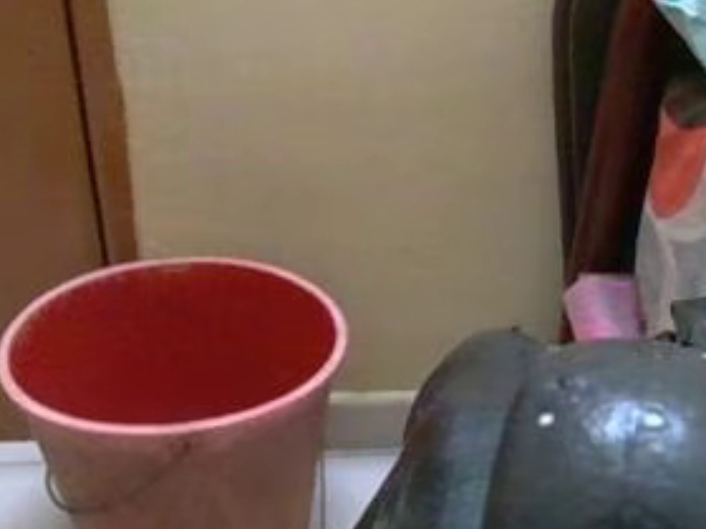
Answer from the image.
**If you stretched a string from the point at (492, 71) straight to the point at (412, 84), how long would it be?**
~80 millimetres

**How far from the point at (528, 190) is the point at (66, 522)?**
~608 millimetres

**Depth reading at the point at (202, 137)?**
~1057 millimetres

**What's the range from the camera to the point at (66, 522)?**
~1157 millimetres

